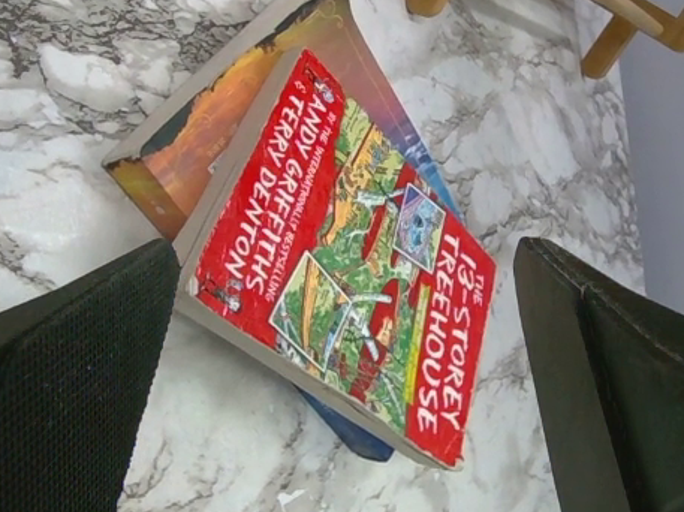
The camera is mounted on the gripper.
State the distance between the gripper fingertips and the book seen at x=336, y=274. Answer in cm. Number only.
15
